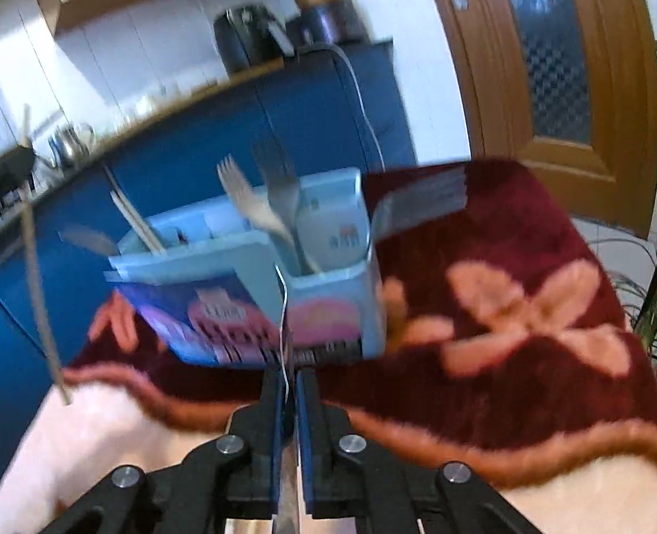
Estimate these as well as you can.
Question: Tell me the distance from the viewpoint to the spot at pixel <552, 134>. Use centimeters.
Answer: 106.1

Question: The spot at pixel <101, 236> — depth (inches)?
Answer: 8.7

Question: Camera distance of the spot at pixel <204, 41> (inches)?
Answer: 45.2

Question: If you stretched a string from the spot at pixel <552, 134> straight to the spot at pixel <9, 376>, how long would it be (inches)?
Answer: 74.1

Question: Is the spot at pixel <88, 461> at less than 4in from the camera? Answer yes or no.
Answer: no

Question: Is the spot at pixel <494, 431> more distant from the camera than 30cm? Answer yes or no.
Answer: no

